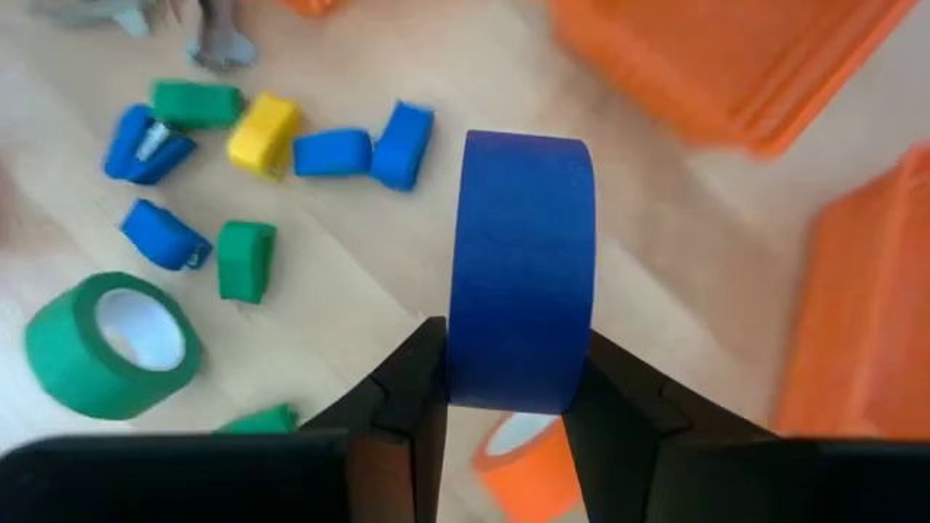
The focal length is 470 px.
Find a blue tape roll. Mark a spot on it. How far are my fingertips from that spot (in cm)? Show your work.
Where the fingertips would meet: pixel (509, 341), depth ≈ 10.9 cm
Blue tape roll: pixel (525, 269), depth ≈ 8.0 cm
Ahead = object depth - fingertip depth = 8.0 - 10.9 = -2.9 cm
Right of the fingertips ≈ 0.0 cm
Down from the fingertips ≈ -1.7 cm
Distance = sqrt(ahead^2 + right^2 + down^2) = sqrt((-2.9)^2 + 0.0^2 + (-1.7)^2) = 3.4 cm
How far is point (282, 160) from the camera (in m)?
0.23
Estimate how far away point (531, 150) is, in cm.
9.1
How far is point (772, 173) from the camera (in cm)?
21.7
